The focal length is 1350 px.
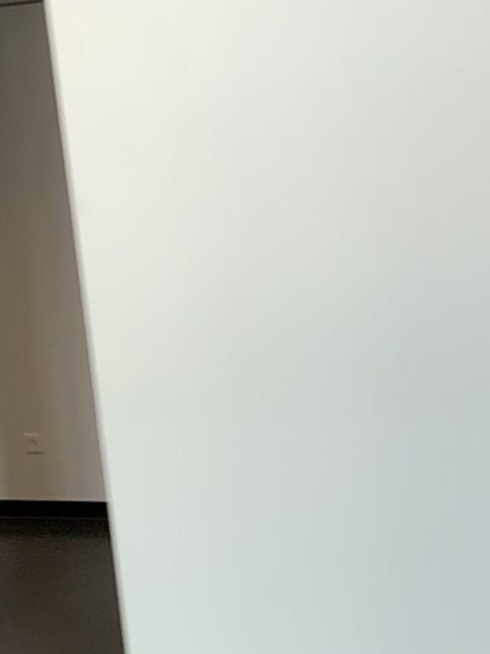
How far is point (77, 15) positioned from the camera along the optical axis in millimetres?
1031

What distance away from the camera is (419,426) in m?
0.98

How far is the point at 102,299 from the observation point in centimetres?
108

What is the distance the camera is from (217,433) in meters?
1.05

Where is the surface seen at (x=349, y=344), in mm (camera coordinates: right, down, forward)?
(77, 13, 994)

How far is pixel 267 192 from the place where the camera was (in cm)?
100

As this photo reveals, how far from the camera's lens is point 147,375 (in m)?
1.07

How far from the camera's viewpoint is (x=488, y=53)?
918 mm

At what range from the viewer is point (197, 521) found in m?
1.07

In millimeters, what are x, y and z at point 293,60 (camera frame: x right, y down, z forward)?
(35, -189, 971)

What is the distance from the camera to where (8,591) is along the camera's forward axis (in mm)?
4874
